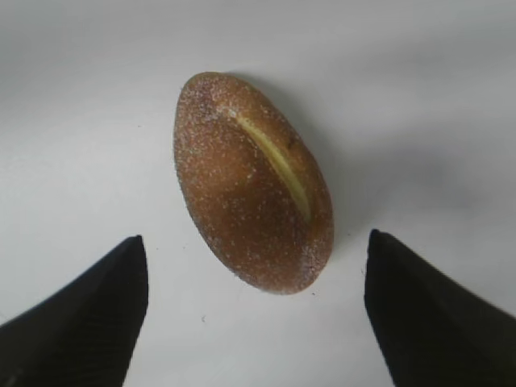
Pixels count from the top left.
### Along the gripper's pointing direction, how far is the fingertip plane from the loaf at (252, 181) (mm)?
I'd say 48 mm.

